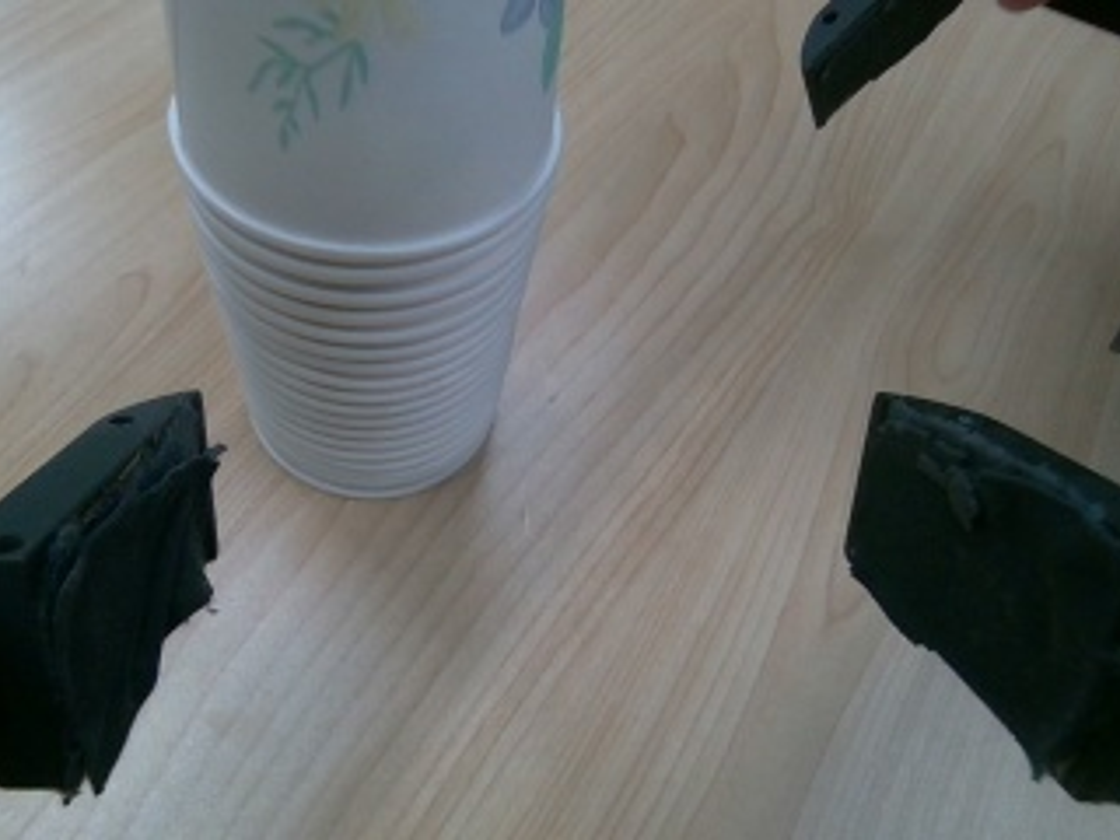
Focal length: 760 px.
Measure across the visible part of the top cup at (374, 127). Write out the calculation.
Actual span ≈ 6.1 cm
Edge pixels: (180, 127), (551, 127)
Apparent span = 551 - 180 = 371 px
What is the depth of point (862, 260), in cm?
26.5
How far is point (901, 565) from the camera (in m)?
0.087
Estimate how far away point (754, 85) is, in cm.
31.3
